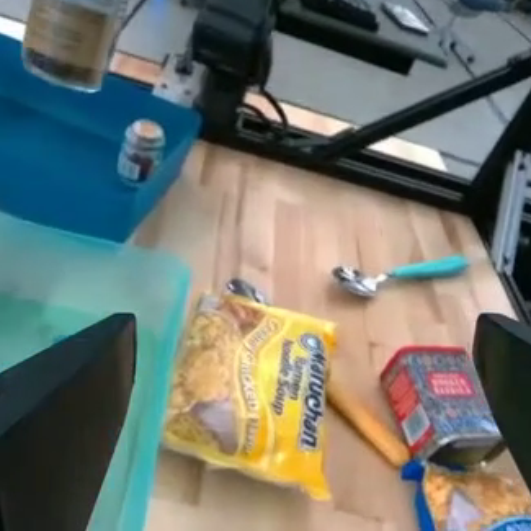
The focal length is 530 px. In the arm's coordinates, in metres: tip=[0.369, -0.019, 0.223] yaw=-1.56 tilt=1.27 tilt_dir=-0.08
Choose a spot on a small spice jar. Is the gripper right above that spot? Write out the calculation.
Small spice jar: pixel (141, 151)
Spot straight below the gripper: below the picture
Error right in the picture ~ -0.077 m
Error up in the picture ~ 0.378 m
Picture right, in the arm's axes = (cos(yaw), sin(yaw)) = (cos(-1.56), sin(-1.56)) = (0.011, -1.000)
Picture up, in the arm's axes = (-sin(yaw), cos(yaw)) = (1.000, 0.011)
Move = error right * picture right + error up * picture up = -0.077 * (0.011, -1.000) + 0.378 * (1.000, 0.011) = (0.377, 0.081) m
Target = tip + move = (0.369, -0.019) + (0.377, 0.081) = (0.746, 0.062) m
Length of the move = sqrt(0.377**2 + 0.081**2) = 0.386 m
Lined up (within 0.02 m)? 0.386 >= 0.02, so no
